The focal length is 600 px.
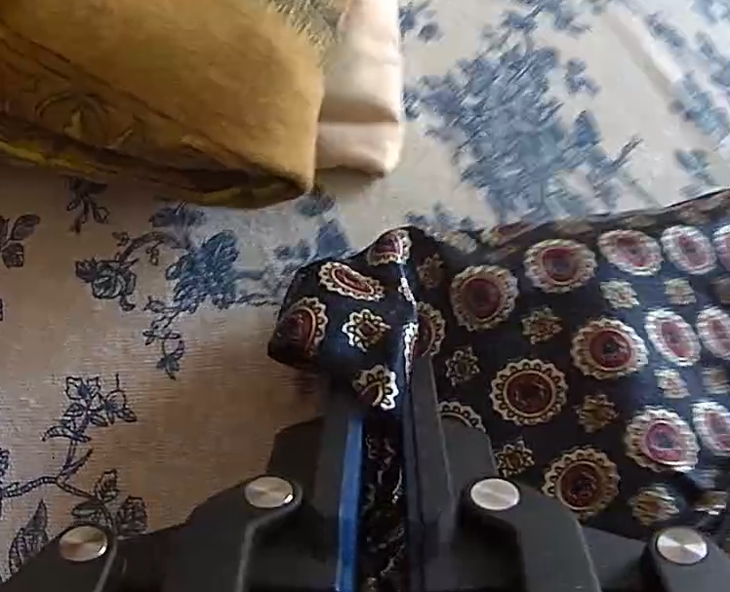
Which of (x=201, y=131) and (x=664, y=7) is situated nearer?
(x=201, y=131)

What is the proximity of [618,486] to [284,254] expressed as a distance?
9.2 centimetres

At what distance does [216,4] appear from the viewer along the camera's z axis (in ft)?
0.38

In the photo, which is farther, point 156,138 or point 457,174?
point 457,174

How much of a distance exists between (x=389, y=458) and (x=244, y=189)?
0.07 m

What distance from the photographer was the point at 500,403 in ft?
0.39

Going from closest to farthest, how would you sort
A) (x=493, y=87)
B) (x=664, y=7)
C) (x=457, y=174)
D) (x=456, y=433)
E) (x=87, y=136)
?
1. (x=456, y=433)
2. (x=87, y=136)
3. (x=457, y=174)
4. (x=493, y=87)
5. (x=664, y=7)

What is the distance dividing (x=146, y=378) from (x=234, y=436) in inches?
0.93

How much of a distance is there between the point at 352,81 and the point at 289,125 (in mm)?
38

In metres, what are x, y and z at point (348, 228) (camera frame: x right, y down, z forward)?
(-0.004, -0.017, 0.150)

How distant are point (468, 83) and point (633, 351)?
107 mm

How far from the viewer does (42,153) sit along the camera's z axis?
12.4cm

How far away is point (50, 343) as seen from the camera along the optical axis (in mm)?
128

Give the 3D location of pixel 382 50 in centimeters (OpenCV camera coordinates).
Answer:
(0.5, -7.0, 16.4)

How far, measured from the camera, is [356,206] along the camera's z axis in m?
0.15

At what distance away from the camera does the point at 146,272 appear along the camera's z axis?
0.459 ft

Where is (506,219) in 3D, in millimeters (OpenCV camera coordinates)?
(37, -20, 156)

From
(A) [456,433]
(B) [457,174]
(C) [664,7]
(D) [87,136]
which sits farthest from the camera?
(C) [664,7]

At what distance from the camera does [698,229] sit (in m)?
0.14

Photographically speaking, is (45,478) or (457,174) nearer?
(45,478)

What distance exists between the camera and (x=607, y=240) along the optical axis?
13.2 cm

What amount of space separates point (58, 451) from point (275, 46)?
0.329ft

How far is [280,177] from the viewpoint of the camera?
0.13 metres
